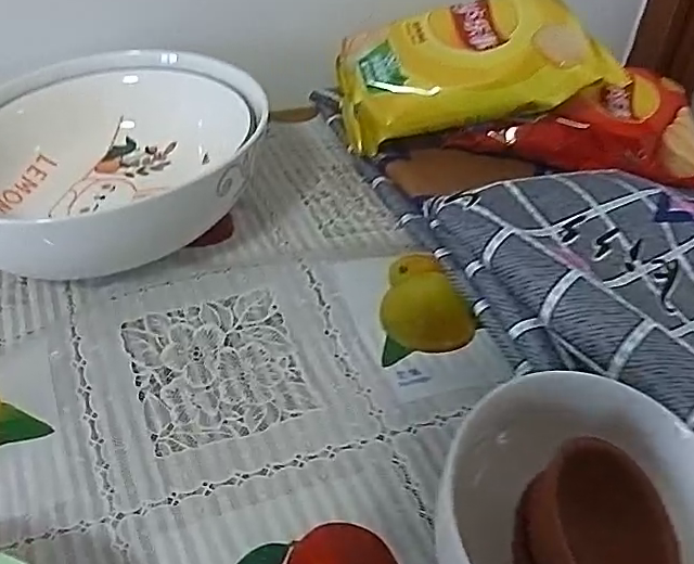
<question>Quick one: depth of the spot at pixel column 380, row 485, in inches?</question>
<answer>About 10.6in</answer>
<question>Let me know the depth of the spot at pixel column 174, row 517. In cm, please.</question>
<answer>About 24.7cm</answer>
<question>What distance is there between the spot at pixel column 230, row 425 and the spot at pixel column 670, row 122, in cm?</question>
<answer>About 36.5cm</answer>
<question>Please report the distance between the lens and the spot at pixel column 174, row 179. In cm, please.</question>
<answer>About 39.5cm</answer>
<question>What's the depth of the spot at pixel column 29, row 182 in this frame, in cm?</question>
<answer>About 38.4cm</answer>
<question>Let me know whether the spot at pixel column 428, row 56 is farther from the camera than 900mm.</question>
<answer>No</answer>
